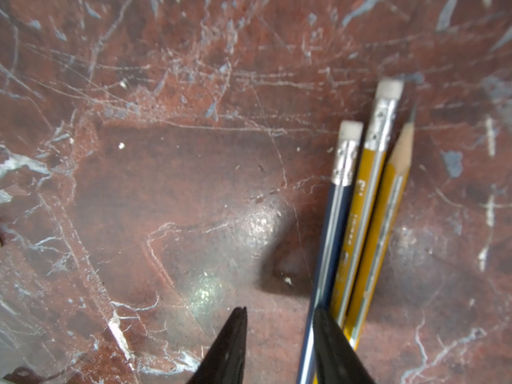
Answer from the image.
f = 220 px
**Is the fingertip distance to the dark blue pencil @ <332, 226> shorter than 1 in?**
no

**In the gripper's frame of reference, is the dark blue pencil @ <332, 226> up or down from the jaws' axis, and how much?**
up 1.6 in

